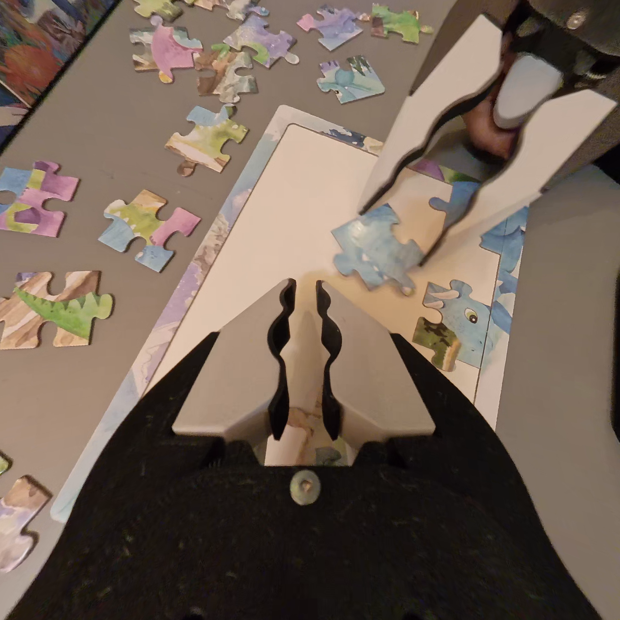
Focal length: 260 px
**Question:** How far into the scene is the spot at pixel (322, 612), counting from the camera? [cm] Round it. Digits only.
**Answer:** 4

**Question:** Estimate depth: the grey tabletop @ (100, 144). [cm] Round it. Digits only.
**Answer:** 19

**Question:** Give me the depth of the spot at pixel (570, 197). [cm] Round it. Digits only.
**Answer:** 22

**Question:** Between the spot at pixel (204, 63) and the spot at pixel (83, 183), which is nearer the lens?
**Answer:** spot at pixel (83, 183)

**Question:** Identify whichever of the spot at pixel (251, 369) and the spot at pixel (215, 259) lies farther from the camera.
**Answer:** spot at pixel (215, 259)

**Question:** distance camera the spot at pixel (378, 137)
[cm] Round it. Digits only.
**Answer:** 21

